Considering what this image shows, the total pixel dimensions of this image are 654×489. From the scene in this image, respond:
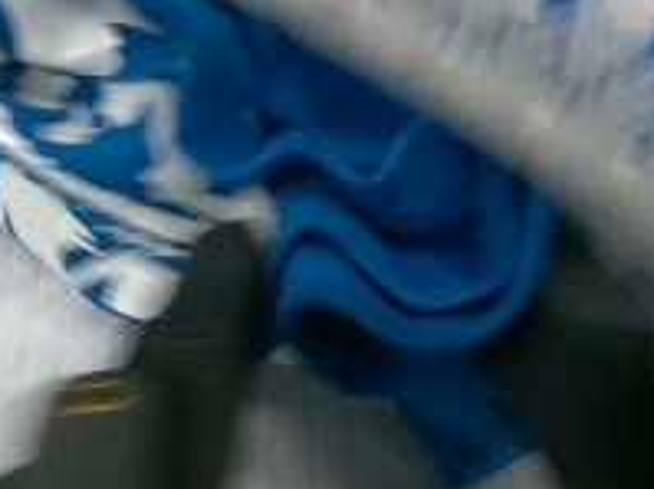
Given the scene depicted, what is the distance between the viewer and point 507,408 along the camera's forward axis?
85 millimetres

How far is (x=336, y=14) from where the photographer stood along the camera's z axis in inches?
3.25

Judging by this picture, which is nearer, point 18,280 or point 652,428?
point 652,428

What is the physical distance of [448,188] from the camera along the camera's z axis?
0.253 feet

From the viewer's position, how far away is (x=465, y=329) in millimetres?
76

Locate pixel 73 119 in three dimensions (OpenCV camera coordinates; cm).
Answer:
(-3.4, -1.7, 9.5)

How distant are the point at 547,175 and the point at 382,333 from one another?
0.027 m

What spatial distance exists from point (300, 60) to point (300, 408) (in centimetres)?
4.4

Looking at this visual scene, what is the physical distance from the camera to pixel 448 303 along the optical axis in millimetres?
76

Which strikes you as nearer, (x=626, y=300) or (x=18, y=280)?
(x=626, y=300)

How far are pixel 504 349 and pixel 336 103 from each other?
34mm

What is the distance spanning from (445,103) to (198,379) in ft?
0.136

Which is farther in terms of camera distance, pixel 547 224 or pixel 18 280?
pixel 18 280

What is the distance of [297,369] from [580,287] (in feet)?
0.127

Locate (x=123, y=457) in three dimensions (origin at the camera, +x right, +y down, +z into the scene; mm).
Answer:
(-17, 18, 60)

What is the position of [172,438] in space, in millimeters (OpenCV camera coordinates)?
(-15, 19, 72)

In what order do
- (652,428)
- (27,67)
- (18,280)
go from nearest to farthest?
(652,428)
(27,67)
(18,280)

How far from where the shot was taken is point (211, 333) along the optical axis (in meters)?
0.072

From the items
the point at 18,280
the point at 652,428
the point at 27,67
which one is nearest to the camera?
the point at 652,428

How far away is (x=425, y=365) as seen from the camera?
84mm

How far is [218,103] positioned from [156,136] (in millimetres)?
11

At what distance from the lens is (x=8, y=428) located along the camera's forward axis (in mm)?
106

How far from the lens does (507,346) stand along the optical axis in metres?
0.081
